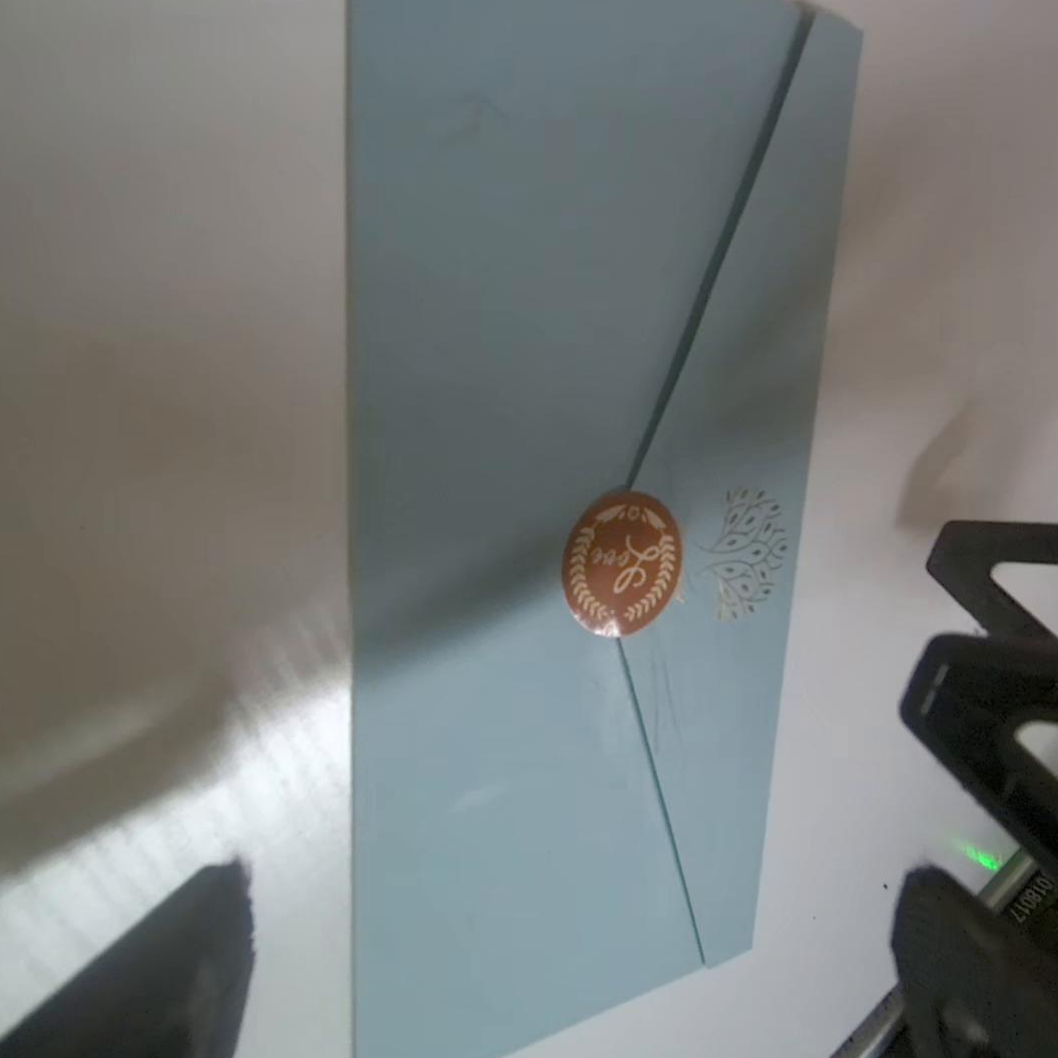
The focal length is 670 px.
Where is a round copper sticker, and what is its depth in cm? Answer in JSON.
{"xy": [620, 553], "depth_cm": 14.4}
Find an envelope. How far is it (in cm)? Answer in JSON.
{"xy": [600, 108], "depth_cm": 12.2}
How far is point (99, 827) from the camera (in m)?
0.106
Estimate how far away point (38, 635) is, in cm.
9.7
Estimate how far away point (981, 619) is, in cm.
17.9
